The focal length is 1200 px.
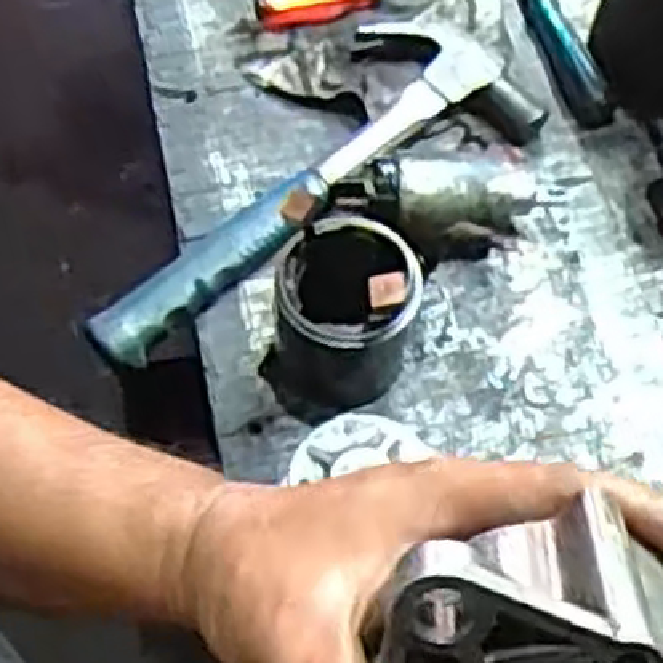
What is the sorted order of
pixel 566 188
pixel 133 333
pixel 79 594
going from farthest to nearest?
pixel 566 188 > pixel 133 333 > pixel 79 594

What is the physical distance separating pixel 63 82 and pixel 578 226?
126.9 cm

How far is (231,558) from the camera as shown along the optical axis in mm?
370

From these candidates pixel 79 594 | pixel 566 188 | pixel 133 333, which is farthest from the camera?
pixel 566 188

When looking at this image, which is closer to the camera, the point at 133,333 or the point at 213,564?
the point at 213,564

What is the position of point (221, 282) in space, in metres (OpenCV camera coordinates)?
(-0.068, -0.030, 0.735)

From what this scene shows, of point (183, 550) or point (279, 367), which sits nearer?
point (183, 550)

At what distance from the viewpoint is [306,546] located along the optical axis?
0.361 metres

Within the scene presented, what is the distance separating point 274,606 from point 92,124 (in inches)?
62.36

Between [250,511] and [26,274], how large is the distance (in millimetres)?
1466

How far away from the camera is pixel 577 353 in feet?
2.418

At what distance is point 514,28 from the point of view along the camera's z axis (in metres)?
0.856

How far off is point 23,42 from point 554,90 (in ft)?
4.078

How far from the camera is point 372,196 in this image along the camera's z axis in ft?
2.385

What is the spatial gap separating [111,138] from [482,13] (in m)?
1.074

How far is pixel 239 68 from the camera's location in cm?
81.9

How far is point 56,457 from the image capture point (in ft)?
1.331

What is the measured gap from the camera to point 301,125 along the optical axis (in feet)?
2.630

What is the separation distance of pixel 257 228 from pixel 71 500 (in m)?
0.364

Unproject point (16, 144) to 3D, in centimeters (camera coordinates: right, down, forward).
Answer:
(-48.5, -28.8, 183.0)

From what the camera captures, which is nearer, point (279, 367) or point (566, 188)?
point (279, 367)

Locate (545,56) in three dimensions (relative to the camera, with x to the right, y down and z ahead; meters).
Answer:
(0.152, -0.196, 0.848)

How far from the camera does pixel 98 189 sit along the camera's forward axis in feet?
5.967
